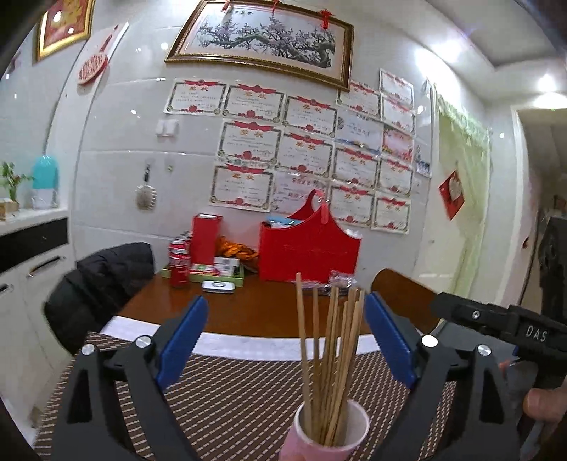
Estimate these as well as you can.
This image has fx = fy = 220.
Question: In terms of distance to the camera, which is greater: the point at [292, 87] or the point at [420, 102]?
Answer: the point at [420, 102]

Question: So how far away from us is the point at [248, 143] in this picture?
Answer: 35.6 in

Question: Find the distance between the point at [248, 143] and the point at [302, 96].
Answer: 14.5 in

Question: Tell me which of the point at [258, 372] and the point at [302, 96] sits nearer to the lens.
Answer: the point at [258, 372]

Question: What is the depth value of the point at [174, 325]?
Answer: 3.3 in

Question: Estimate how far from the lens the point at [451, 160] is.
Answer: 50.9 in

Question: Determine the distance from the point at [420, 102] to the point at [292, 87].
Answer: 35.5 in

